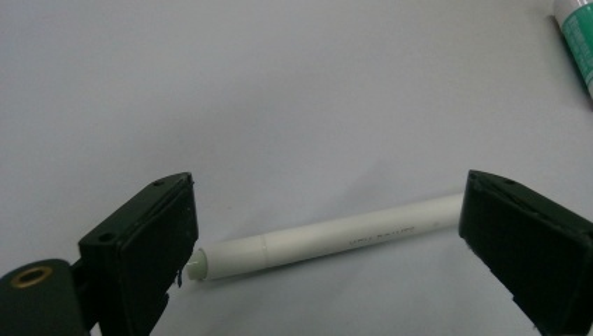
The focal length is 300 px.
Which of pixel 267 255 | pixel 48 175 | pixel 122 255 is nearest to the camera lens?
pixel 122 255

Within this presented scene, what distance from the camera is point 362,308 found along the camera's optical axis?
0.116 metres

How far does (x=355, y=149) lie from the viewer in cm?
15.2

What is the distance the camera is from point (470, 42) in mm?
200

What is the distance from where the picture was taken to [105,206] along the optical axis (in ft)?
0.429

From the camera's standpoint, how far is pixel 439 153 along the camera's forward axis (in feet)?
0.505

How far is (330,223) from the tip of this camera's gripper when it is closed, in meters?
0.018

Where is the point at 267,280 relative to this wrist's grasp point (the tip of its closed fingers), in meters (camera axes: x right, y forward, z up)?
(-0.021, 0.006, -0.037)

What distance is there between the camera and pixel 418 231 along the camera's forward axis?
12.7cm

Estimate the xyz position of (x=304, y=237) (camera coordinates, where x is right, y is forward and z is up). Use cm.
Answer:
(0.3, 11.8, -2.7)

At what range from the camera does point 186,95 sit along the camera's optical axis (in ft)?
0.538

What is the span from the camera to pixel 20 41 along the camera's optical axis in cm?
17.8

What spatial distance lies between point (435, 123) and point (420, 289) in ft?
0.288

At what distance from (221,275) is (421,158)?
10.8 cm

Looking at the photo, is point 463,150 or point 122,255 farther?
point 463,150

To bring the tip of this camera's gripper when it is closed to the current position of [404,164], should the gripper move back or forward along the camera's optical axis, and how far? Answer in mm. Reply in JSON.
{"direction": "forward", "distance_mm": 36}

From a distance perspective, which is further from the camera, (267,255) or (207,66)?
(207,66)

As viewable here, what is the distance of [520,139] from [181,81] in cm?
18.8

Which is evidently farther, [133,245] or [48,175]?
[48,175]

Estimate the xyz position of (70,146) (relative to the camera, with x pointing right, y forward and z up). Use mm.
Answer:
(-109, 145, 11)

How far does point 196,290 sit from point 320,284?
0.048m

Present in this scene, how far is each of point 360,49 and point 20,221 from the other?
7.63 inches

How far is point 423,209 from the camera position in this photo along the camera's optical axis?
0.420 ft

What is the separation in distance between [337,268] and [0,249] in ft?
0.440

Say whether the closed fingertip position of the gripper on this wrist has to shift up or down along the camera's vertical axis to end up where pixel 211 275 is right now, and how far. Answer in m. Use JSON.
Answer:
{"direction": "down", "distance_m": 0.032}

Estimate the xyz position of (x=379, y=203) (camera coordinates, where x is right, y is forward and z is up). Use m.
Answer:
(0.038, 0.138, -0.016)

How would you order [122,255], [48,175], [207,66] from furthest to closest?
1. [207,66]
2. [48,175]
3. [122,255]
